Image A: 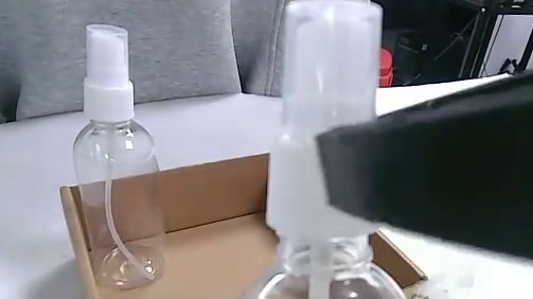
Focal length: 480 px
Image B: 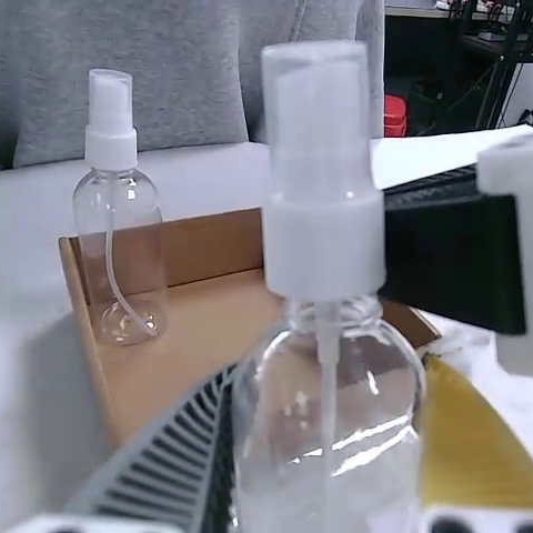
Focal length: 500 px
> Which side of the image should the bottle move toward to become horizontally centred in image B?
right
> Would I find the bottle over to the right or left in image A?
left
